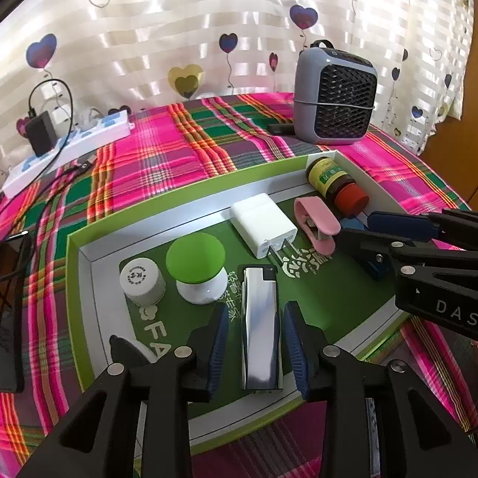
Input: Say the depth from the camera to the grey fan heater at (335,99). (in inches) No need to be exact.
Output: 8 in
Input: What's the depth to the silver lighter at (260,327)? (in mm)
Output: 119 mm
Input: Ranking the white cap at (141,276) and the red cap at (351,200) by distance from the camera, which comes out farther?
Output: the red cap
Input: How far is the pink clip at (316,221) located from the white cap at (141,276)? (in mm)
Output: 119 mm
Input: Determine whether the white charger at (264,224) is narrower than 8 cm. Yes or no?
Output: yes
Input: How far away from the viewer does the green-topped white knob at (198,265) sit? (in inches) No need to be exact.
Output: 5 in
